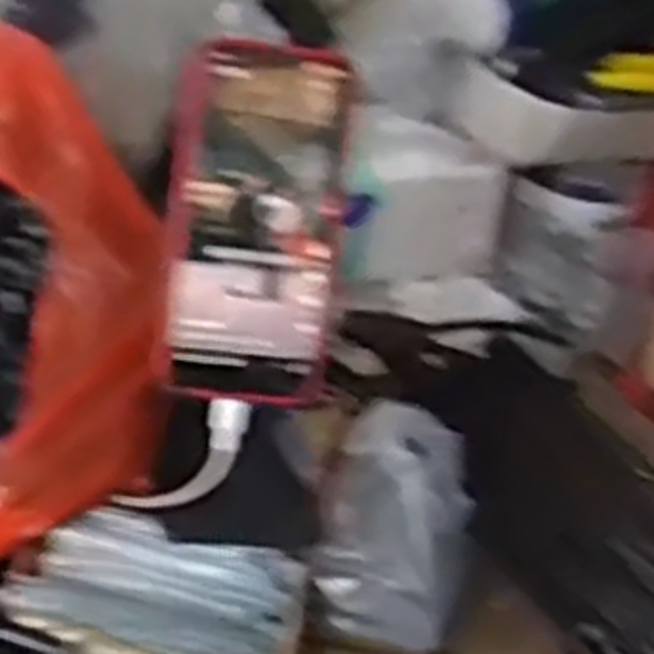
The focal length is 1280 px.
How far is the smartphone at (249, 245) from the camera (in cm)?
59.1
